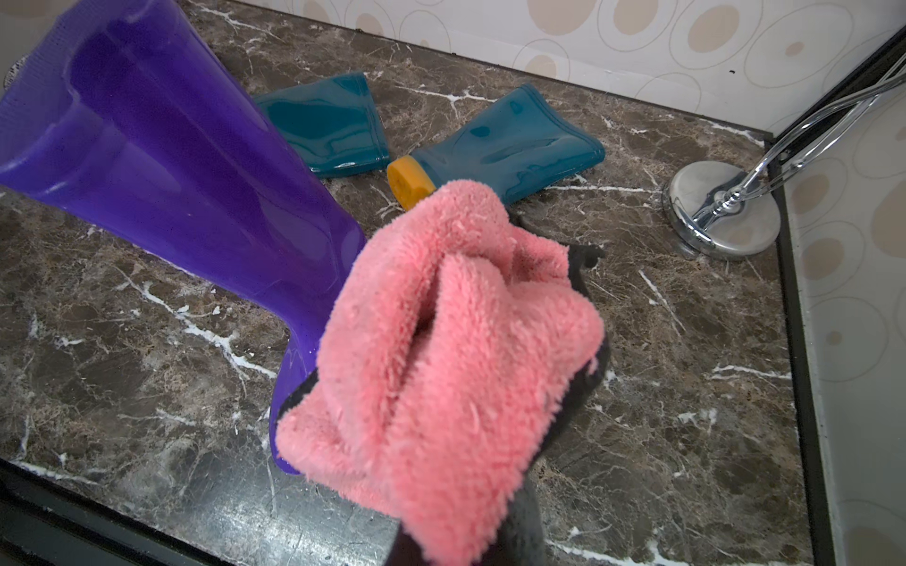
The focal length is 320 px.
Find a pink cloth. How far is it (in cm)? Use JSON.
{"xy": [442, 352], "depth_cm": 6.7}
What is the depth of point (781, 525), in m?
0.309
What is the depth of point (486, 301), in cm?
7.1
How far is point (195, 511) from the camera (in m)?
0.301
